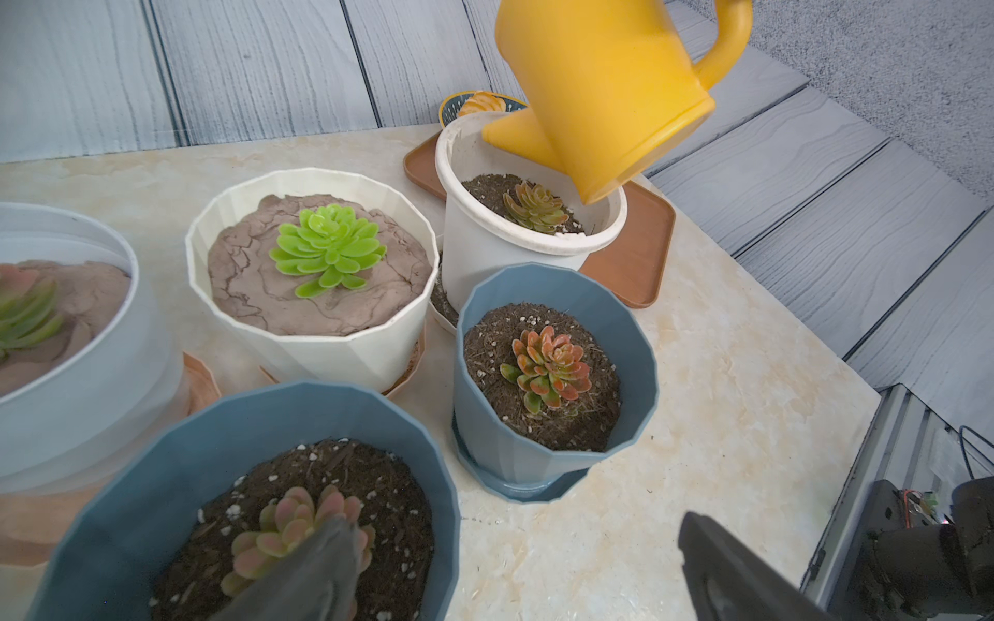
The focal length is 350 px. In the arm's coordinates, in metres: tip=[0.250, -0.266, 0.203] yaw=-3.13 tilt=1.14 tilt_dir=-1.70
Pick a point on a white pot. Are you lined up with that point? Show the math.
White pot: at (511, 245)
Spot straight below the gripper: (459, 558)
Gap right in the picture ≈ 0.020 m
Gap up in the picture ≈ 0.183 m
Picture right, in the arm's axes = (cos(yaw), sin(yaw)) = (cos(-3.13), sin(-3.13)) = (-1.000, -0.012)
Picture up, in the arm's axes = (-sin(yaw), cos(yaw)) = (0.012, -1.000)
Move = gap right * picture right + gap up * picture up = 0.020 * (-1.000, -0.012) + 0.183 * (0.012, -1.000) = (-0.018, -0.183) m
Target = tip + move = (0.250, -0.266) + (-0.018, -0.183) = (0.232, -0.449) m
Length of the move = sqrt((-0.018)^2 + (-0.183)^2) = 0.184 m
Lined up (within 0.02 m)? 0.184 >= 0.02, so no
